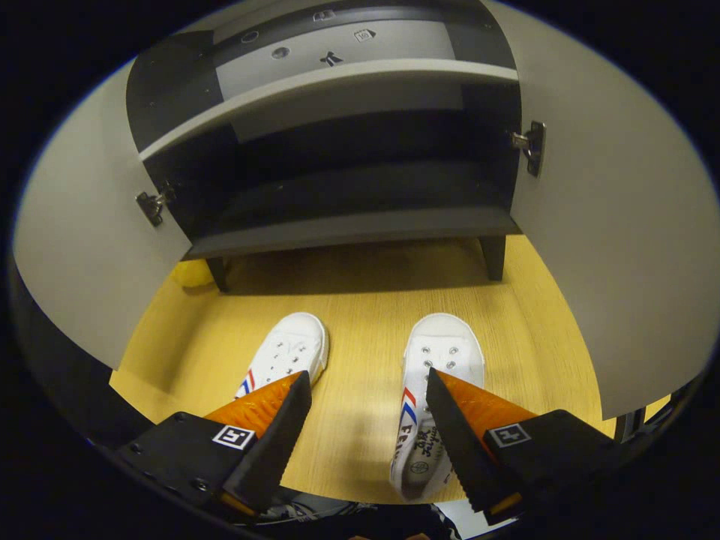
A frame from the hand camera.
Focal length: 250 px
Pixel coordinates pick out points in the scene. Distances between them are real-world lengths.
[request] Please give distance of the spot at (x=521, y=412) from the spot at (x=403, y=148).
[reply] 50.2 cm.
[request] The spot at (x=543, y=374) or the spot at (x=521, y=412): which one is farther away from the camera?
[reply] The spot at (x=543, y=374).
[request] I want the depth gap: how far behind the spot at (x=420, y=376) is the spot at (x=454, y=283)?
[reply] 12.4 cm.
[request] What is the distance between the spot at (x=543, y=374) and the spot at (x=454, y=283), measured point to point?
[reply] 19.2 cm.
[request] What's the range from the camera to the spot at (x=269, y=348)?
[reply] 24.8 cm.
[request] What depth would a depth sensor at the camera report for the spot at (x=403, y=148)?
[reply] 42.5 cm.
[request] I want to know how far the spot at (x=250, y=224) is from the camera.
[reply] 32.4 cm.
